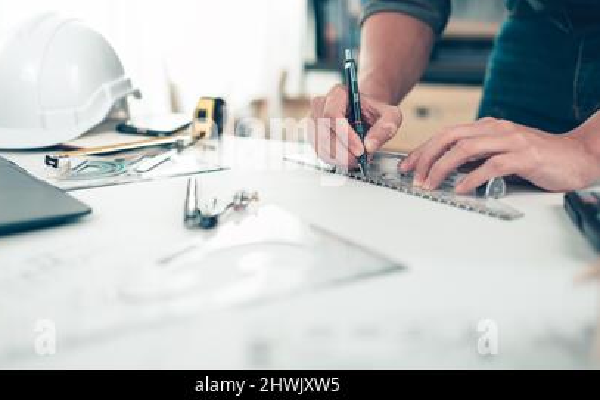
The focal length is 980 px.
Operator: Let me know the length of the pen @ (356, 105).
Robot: 0.16 m
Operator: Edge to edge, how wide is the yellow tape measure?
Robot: 0.06 m
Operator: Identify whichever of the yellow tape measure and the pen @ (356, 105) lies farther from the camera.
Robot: The yellow tape measure
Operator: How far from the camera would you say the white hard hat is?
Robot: 1.43 m
